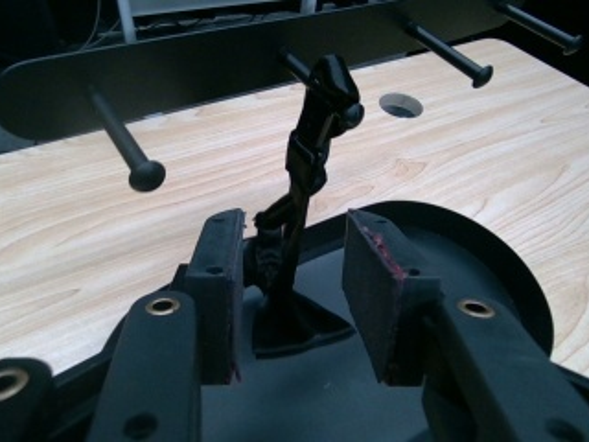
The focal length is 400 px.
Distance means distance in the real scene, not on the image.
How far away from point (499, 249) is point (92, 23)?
1.862 m

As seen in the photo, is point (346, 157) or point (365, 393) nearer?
point (365, 393)

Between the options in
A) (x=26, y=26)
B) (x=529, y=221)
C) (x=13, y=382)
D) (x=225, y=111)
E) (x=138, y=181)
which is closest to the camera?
(x=13, y=382)

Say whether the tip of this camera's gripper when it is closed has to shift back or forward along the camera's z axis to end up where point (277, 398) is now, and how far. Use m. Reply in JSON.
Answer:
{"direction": "forward", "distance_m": 0.127}

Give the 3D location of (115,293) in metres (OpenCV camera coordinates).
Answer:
(-0.128, 0.052, 0.274)

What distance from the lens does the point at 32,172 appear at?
0.337m

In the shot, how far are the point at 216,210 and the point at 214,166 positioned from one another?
0.181 ft

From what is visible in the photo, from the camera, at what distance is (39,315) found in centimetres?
25.6

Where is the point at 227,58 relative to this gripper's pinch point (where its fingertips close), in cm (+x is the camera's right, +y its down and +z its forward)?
(-2.1, -6.1, 1.5)

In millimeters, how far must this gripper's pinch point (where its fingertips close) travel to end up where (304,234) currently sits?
182

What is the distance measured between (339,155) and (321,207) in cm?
7.3

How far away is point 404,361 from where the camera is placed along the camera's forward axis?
0.267 feet

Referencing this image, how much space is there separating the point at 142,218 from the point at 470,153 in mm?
325

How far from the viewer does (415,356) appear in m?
0.081

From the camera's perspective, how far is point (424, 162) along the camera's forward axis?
15.88 inches

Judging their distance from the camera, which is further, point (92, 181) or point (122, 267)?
point (92, 181)

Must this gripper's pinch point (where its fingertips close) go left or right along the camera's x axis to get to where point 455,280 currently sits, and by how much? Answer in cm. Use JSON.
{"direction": "right", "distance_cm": 12.2}

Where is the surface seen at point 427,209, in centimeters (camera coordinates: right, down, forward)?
(10.3, -0.9, 32.2)

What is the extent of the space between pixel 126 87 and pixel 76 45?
1851mm

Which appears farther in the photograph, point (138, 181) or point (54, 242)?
point (54, 242)

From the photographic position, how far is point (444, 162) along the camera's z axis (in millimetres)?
406

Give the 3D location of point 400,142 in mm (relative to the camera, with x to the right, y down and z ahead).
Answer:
(107, -80, 421)

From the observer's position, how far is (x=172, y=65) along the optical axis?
119 millimetres

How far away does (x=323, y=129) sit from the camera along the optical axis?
0.130 metres

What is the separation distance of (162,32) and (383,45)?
1.893 metres

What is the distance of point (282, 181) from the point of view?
366 millimetres

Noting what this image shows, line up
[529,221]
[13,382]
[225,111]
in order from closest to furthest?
1. [13,382]
2. [529,221]
3. [225,111]
